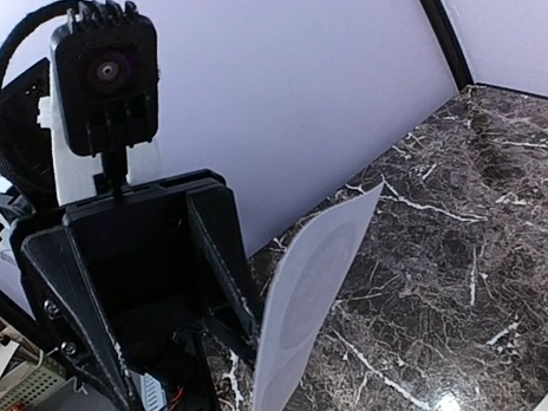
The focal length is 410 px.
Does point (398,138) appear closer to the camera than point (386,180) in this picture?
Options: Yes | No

No

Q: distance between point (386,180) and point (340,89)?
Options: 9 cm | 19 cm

19 cm

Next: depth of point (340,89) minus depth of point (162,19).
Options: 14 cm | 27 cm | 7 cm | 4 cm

14 cm

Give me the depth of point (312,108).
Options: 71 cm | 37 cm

71 cm

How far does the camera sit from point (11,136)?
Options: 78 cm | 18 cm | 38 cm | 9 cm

18 cm

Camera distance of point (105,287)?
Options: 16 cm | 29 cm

16 cm

